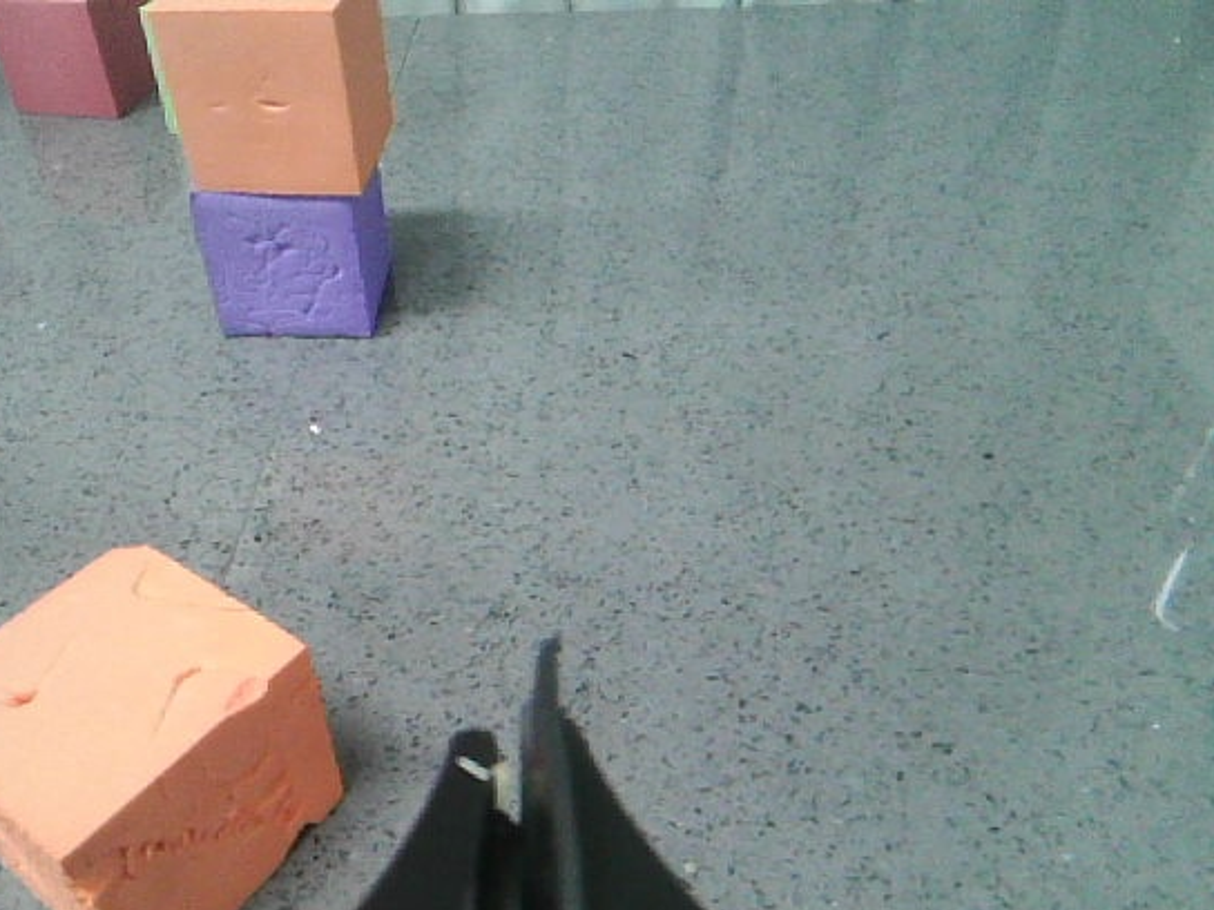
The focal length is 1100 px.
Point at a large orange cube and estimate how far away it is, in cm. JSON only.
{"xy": [277, 83], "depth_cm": 35.6}
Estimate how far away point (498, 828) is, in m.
0.094
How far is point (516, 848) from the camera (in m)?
0.097
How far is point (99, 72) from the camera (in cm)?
56.6
